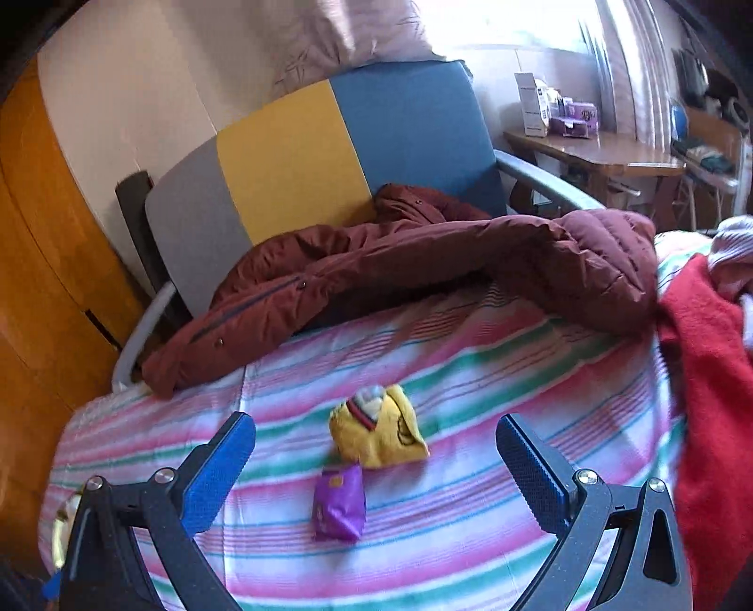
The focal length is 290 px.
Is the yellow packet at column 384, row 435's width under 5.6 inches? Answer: yes
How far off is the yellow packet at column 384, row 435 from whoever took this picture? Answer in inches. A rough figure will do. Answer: The camera is separated from the yellow packet at column 384, row 435 by 8 inches.
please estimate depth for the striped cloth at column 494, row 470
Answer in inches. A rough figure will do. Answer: The range from the camera to the striped cloth at column 494, row 470 is 7 inches.
